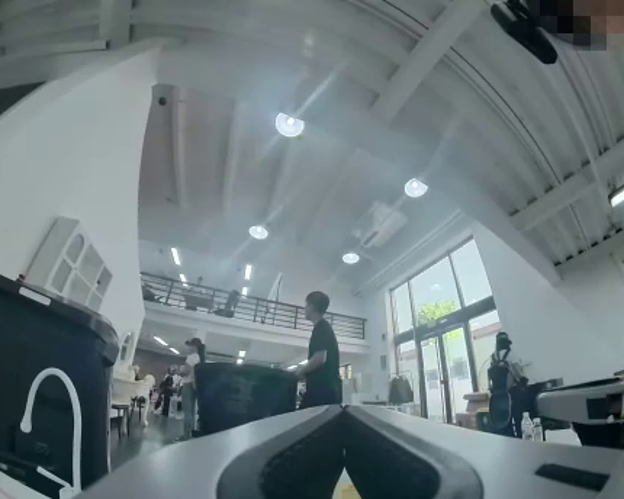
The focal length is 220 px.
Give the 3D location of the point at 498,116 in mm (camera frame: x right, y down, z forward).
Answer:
(1311, -1084, 1214)

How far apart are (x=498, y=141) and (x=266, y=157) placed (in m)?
4.743

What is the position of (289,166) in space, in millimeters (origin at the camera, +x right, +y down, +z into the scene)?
(-539, -1936, 5123)

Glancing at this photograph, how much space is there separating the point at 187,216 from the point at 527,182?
7.338 meters

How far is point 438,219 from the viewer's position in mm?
4972

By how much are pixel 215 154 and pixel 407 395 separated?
25.146 feet

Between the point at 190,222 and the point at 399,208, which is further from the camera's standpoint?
the point at 190,222

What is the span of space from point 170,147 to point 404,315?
25.215 ft

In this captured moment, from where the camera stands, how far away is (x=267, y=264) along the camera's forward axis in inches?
275.73

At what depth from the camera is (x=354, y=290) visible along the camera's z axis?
7.398m

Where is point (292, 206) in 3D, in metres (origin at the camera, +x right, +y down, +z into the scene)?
(-0.525, -1.140, 5.937)

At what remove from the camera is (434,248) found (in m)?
5.336

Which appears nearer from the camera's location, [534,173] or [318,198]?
[534,173]

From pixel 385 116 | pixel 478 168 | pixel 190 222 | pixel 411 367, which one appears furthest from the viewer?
pixel 190 222

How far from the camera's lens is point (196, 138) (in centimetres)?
491.3

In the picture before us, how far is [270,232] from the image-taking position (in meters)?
6.536

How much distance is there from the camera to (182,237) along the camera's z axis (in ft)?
20.499

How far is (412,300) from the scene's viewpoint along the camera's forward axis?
5.728 m

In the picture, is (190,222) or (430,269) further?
(190,222)

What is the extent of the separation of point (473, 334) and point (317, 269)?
5.112m

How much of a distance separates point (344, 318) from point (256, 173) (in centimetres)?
503.7

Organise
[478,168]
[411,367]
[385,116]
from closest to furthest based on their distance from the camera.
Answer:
[385,116] < [478,168] < [411,367]

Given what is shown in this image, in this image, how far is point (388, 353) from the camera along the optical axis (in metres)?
5.635
